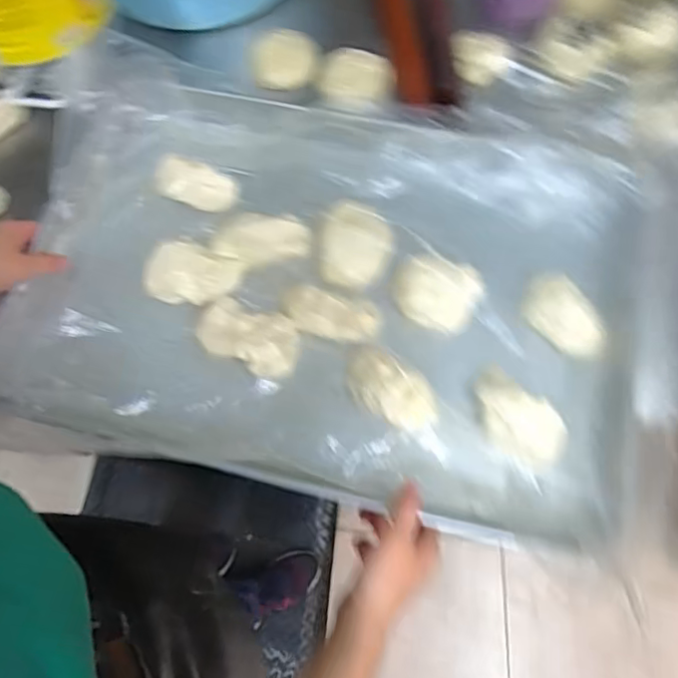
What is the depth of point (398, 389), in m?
0.524
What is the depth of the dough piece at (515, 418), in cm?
51.7
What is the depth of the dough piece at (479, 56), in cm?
70.2
